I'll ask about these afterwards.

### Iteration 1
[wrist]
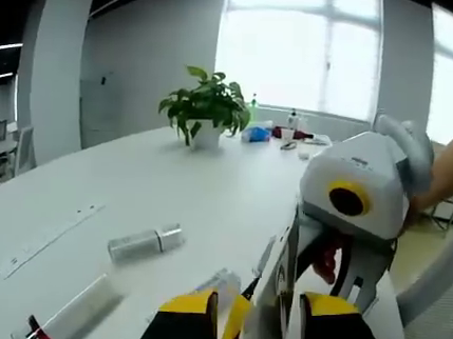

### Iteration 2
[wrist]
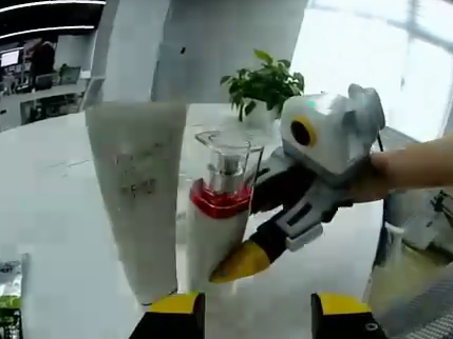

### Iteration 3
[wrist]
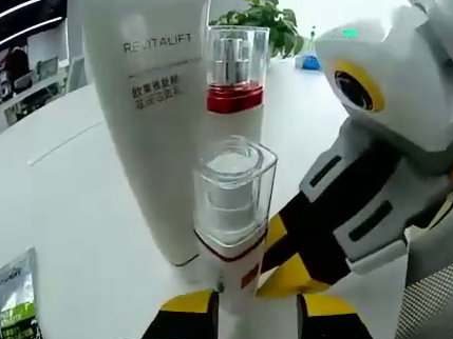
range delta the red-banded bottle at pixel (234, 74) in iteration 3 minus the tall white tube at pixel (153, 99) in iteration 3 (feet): 0.1
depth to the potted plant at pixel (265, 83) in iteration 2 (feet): 2.9
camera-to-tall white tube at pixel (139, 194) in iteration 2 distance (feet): 0.4
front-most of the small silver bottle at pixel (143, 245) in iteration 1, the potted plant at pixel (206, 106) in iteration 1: small silver bottle
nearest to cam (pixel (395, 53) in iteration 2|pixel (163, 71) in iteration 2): pixel (395, 53) in iteration 2
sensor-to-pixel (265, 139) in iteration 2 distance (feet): 2.8
